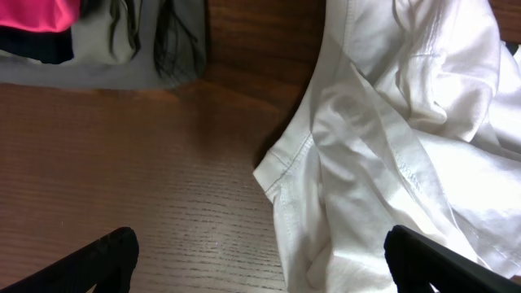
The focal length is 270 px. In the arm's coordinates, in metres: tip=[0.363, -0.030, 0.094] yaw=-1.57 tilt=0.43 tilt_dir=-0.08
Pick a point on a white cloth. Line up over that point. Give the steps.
White cloth: at (395, 151)
Where the gripper would land: (256, 187)
Offset right in the image ≈ 0.084 m
Offset up in the image ≈ 0.030 m
Image right, in the arm's axes = (cos(yaw), sin(yaw)) = (cos(-1.57), sin(-1.57)) = (0.001, -1.000)
Image up, in the arm's axes = (-sin(yaw), cos(yaw)) = (1.000, 0.001)
Move = offset right · image right + offset up · image up = 0.084 · (0.001, -1.000) + 0.030 · (1.000, 0.001) = (0.030, -0.084) m
Target = tip + move = (0.363, -0.030) + (0.030, -0.084) = (0.393, -0.114) m
Distance to move = √(0.030² + (-0.084)²) = 0.089 m
Lined up before moving (within 0.02 m)? 0.089 ≥ 0.02, so no
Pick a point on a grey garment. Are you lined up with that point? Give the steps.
Grey garment: at (133, 76)
Where the gripper would land: (256, 187)
Offset right in the image ≈ -0.078 m
Offset up in the image ≈ 0.076 m
Image right, in the arm's axes = (cos(yaw), sin(yaw)) = (cos(-1.57), sin(-1.57)) = (0.001, -1.000)
Image up, in the arm's axes = (-sin(yaw), cos(yaw)) = (1.000, 0.001)
Move = offset right · image right + offset up · image up = -0.078 · (0.001, -1.000) + 0.076 · (1.000, 0.001) = (0.076, 0.078) m
Target = tip + move = (0.363, -0.030) + (0.076, 0.078) = (0.439, 0.048) m
Distance to move = √(0.076² + 0.078²) = 0.109 m
Lined up (within 0.02 m)? 0.109 ≥ 0.02, so no
